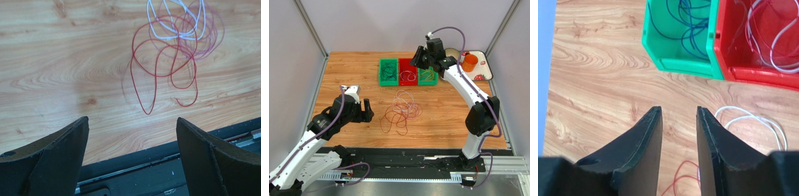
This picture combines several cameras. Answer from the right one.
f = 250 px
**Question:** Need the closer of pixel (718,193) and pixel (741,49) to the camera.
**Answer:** pixel (718,193)

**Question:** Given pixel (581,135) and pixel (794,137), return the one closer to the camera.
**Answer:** pixel (794,137)

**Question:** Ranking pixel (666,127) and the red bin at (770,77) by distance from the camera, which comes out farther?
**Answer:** pixel (666,127)

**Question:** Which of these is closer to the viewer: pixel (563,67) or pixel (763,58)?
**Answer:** pixel (763,58)

